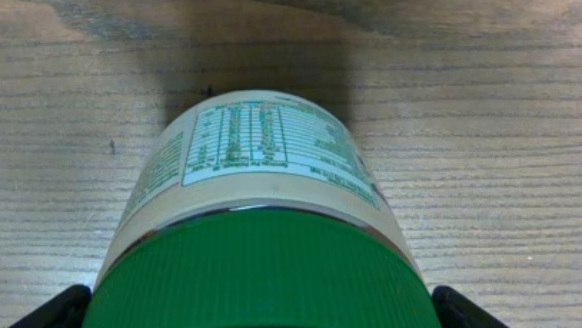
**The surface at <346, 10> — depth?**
148 mm.

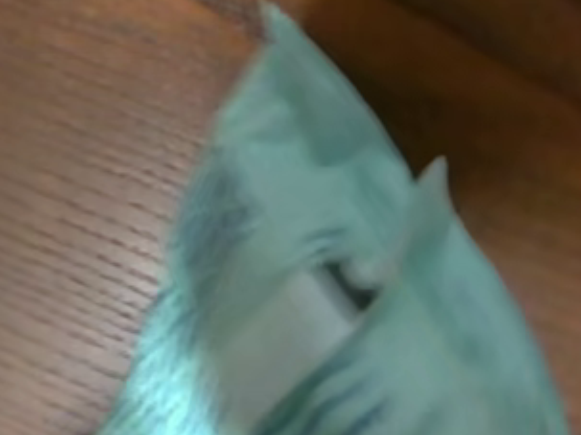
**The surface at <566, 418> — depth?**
134 mm.

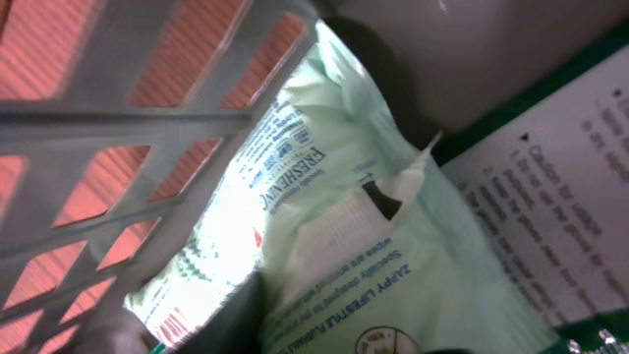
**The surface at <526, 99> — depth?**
76 mm.

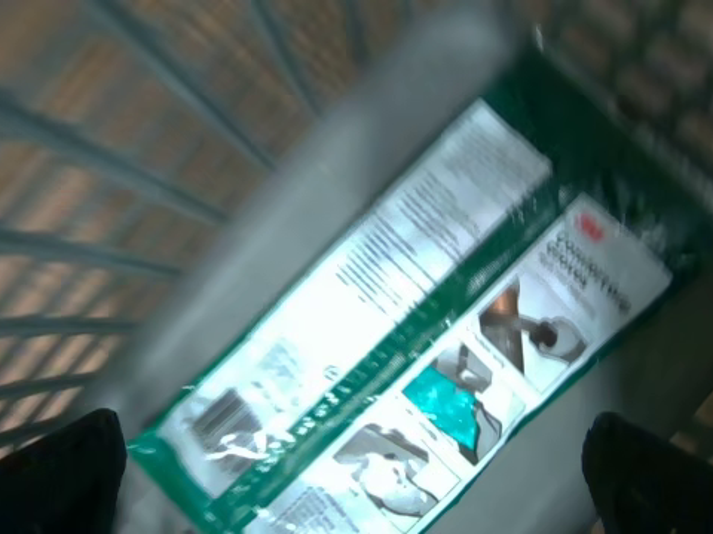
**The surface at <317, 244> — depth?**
266 mm.

